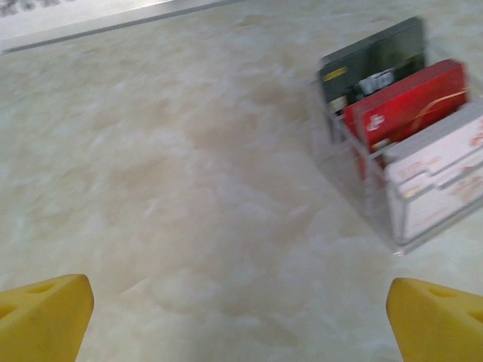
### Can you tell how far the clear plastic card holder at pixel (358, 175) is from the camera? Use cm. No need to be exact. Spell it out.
Twenty-one centimetres

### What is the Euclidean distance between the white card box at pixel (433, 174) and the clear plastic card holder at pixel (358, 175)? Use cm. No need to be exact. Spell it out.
Five centimetres

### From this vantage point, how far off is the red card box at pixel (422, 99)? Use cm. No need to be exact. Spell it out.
Nineteen centimetres

